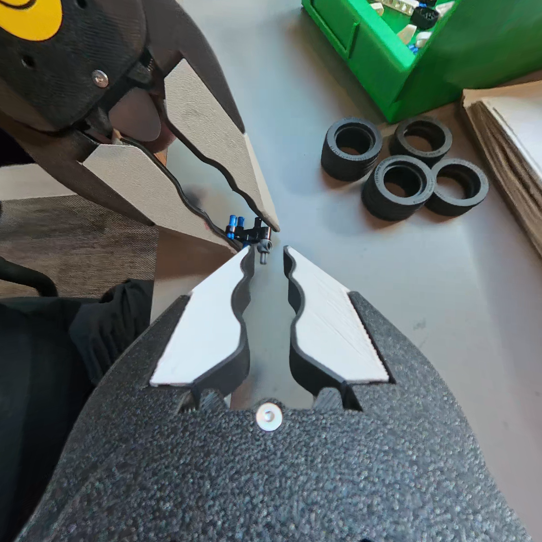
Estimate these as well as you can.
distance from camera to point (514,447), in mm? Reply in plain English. Relative to the camera, point (514,447) sits at a depth of 132 mm.
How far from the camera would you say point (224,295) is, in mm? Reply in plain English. The camera sees point (224,295) at a depth of 94 mm.
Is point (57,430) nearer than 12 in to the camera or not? yes
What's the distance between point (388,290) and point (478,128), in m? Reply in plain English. The distance of point (388,290) from point (478,128) is about 0.155 m.
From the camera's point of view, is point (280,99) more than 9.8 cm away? yes
